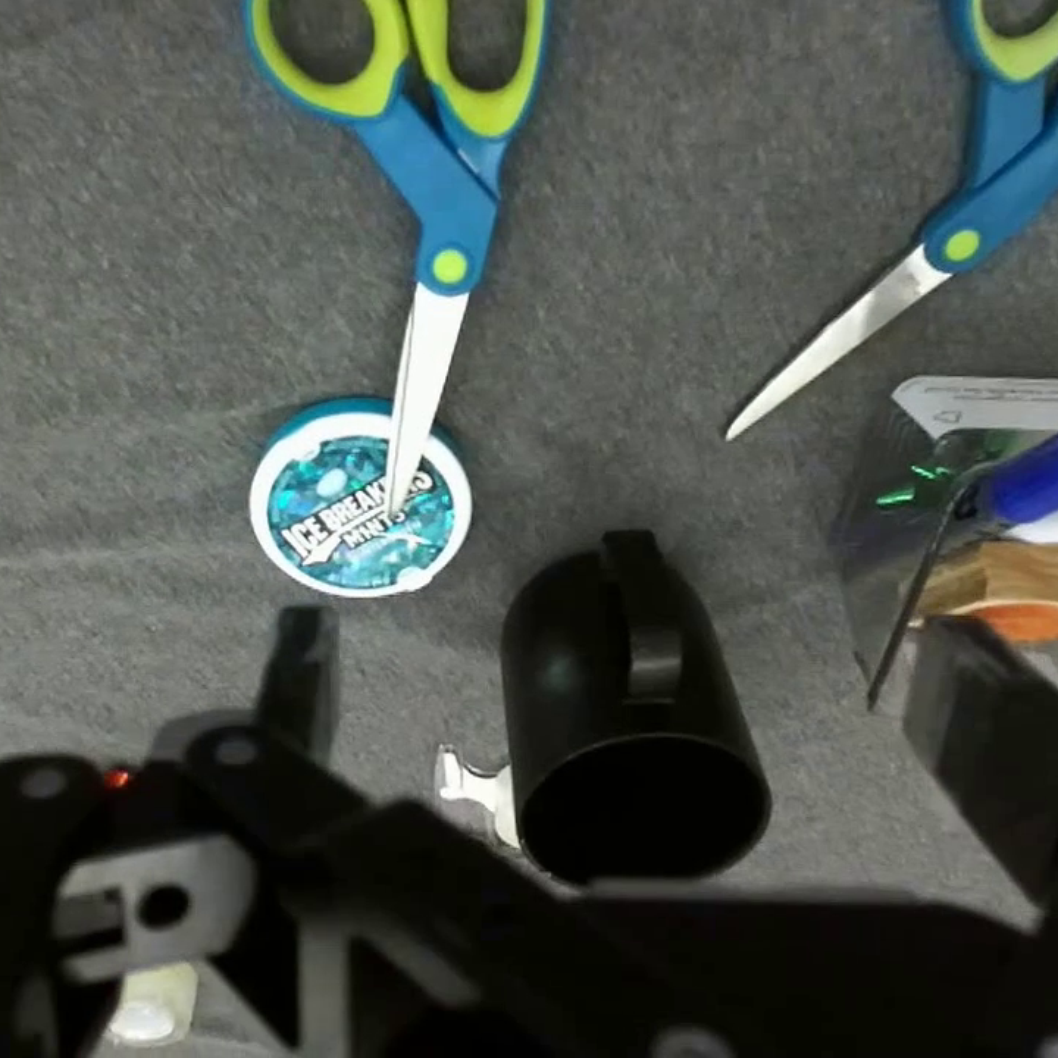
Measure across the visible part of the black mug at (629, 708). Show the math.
Real size ≈ 7.8 cm
Edges: (506, 726), (735, 693)
Apparent size = √((735 − 506)² + (726 − 693)²) = 231 px
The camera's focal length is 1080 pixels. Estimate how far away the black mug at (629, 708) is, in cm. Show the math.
Depth = focal length × real size ÷ apparent size = 1080 × 7.8 ÷ 231 = 36.5 cm
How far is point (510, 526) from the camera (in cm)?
41.0
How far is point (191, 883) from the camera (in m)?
0.114
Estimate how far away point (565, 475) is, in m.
0.395
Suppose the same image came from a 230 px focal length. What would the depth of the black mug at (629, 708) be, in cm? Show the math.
Depth = focal length × real size ÷ apparent size = 230 × 7.8 ÷ 231 = 7.8 cm
